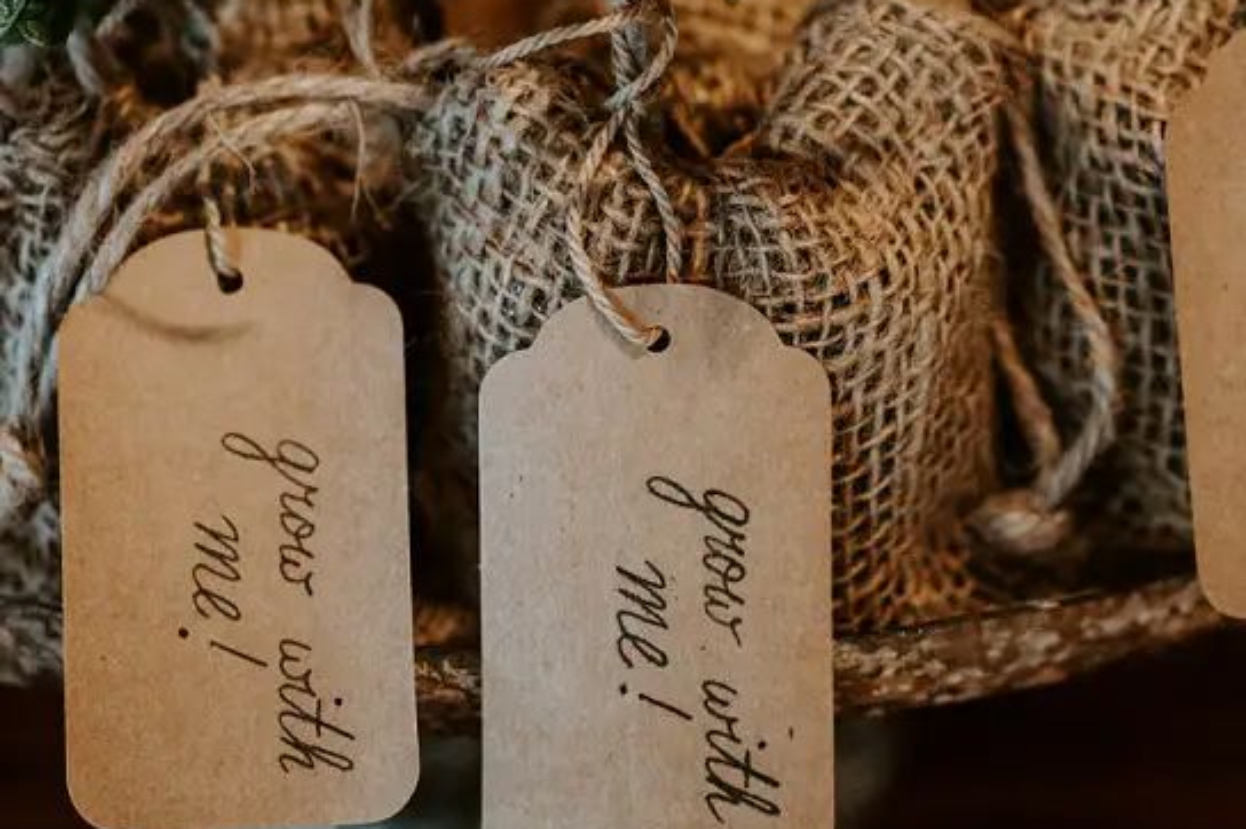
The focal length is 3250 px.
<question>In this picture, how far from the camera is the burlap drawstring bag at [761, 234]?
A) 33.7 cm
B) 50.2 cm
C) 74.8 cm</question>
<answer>B) 50.2 cm</answer>
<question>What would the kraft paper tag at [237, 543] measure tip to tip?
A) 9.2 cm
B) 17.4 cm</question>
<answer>A) 9.2 cm</answer>
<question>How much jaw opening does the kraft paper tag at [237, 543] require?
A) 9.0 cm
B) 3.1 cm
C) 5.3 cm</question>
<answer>C) 5.3 cm</answer>
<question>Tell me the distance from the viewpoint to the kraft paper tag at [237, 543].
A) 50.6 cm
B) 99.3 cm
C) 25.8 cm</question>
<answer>A) 50.6 cm</answer>
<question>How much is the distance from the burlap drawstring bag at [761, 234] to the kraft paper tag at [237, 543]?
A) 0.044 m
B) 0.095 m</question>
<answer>B) 0.095 m</answer>
